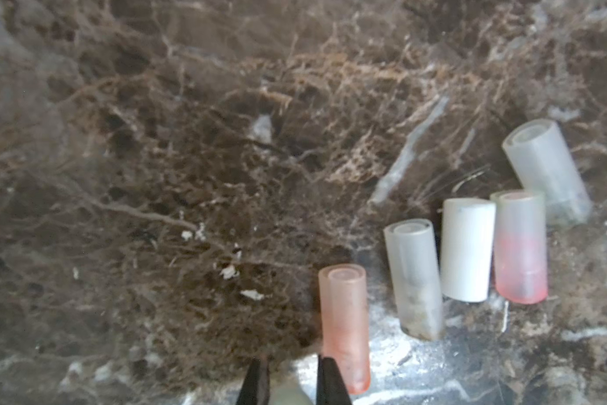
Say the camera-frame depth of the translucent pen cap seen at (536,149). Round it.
4 inches.
